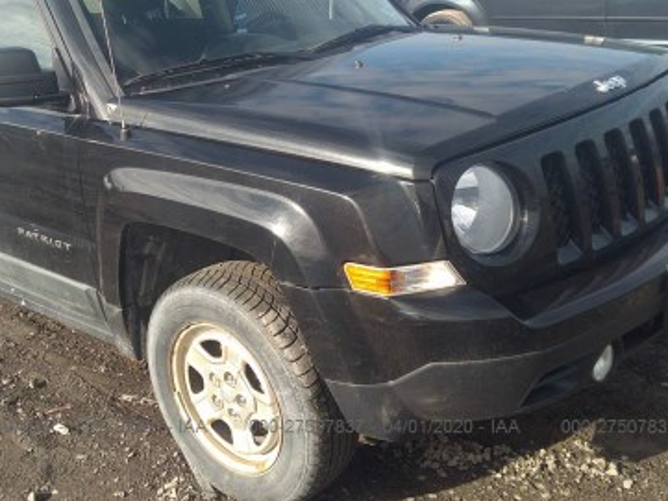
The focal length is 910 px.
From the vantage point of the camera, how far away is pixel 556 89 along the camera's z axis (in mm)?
2917

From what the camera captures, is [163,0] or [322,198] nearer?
[322,198]

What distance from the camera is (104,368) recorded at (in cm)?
412

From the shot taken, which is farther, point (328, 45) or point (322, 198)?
point (328, 45)

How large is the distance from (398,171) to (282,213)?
35cm

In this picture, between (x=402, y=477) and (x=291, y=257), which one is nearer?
(x=291, y=257)

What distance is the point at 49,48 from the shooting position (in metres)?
3.28

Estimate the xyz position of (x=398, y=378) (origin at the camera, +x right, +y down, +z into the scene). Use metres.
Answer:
(0.17, 0.35, 2.56)

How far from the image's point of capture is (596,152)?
2.82 m

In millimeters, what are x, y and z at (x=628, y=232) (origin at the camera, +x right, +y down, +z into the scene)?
(901, -61, 2917)

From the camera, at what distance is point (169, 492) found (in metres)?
3.20

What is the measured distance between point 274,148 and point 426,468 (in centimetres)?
132

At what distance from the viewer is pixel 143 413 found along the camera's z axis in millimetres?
3725

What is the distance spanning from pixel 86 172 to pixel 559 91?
1.60 metres

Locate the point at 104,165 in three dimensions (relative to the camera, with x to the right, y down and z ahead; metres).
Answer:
(-0.78, -0.29, 3.03)

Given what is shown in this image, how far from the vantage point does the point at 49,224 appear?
11.1 feet

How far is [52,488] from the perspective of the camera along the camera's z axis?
3260 mm

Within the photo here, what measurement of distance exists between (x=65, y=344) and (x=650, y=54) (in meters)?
2.90

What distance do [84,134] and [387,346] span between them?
135 cm

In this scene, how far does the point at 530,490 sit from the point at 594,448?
0.34m

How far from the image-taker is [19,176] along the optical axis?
3422mm
